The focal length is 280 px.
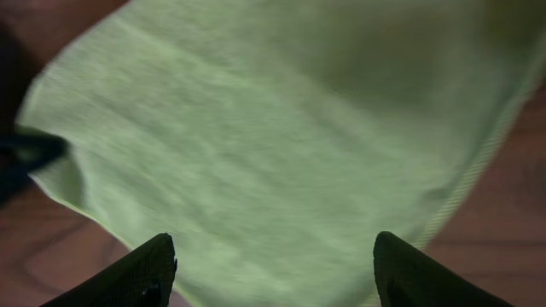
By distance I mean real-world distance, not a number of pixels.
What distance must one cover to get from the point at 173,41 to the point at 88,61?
0.079m

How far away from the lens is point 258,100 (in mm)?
198

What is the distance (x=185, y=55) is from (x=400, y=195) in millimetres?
183

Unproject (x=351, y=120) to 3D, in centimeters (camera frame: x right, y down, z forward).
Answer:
(5.4, -2.1, 18.6)

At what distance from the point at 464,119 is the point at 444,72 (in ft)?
0.106

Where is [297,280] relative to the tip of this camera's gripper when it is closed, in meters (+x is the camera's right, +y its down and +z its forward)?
(0.020, 0.060, 0.109)

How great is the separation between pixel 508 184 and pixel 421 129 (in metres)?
0.062

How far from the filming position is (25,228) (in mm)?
255

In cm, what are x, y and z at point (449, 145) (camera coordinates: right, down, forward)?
(11.3, -0.4, 17.4)

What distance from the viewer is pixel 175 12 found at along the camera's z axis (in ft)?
0.672

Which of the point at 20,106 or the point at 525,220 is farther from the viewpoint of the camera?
the point at 20,106

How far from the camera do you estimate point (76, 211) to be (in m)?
0.240

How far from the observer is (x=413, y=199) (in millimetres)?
182

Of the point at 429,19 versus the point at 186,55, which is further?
the point at 186,55

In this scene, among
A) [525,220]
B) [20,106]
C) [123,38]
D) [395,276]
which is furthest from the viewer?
[20,106]

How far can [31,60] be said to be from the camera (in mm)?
236

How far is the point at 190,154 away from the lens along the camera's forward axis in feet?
0.697

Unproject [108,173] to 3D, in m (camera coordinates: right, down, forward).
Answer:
(-0.135, 0.018, 0.230)

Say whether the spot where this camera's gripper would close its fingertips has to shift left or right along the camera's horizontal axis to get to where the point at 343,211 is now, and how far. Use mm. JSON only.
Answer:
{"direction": "right", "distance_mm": 51}

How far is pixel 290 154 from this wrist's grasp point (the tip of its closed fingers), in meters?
0.108

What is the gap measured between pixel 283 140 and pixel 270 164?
0.064 feet

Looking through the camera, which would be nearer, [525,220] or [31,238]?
[525,220]

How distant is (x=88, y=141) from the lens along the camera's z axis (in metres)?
0.231

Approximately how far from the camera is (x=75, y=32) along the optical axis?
224 mm

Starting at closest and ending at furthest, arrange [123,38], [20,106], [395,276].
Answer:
[395,276], [123,38], [20,106]

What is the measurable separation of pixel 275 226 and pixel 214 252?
55 millimetres

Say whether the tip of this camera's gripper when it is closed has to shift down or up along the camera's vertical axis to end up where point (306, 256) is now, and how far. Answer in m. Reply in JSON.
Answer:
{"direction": "down", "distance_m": 0.041}
